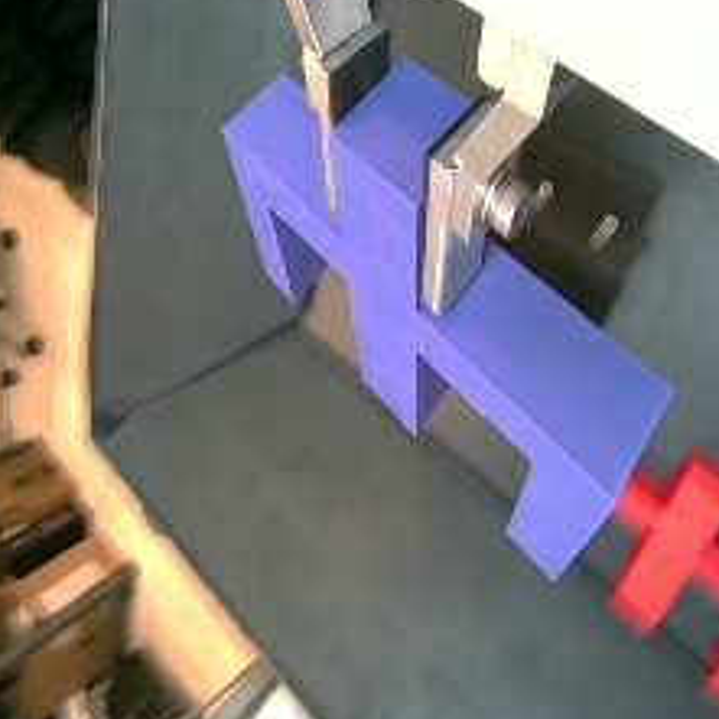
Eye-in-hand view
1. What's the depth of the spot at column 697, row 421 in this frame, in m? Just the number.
0.360
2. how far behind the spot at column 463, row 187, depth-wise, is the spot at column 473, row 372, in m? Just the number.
0.033
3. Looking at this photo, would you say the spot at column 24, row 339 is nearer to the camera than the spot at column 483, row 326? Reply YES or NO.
NO
